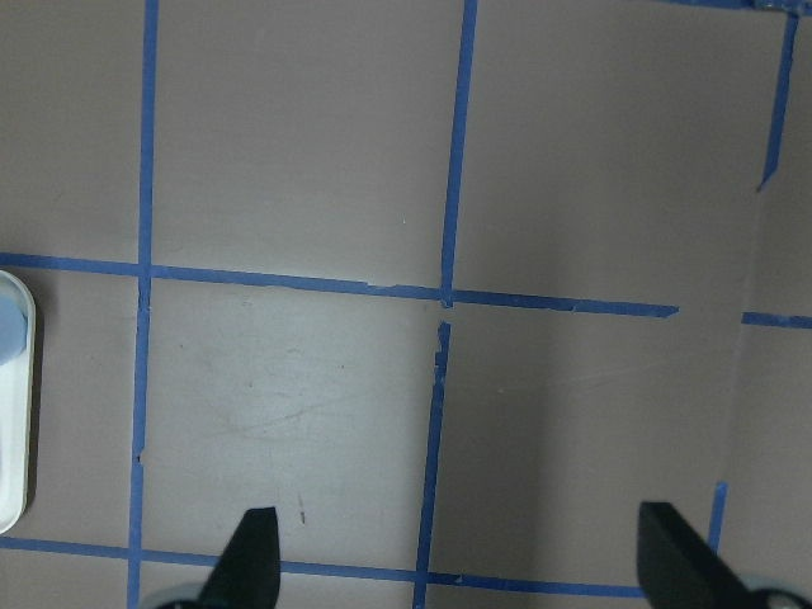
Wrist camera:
Checking alignment with the white tray at (18, 371): does the arm go left or right?
(A) left (B) right
A
how much further does the gripper need to advance to be level with the white tray at (18, 371)
(A) 0.561 m (B) 0.300 m
B
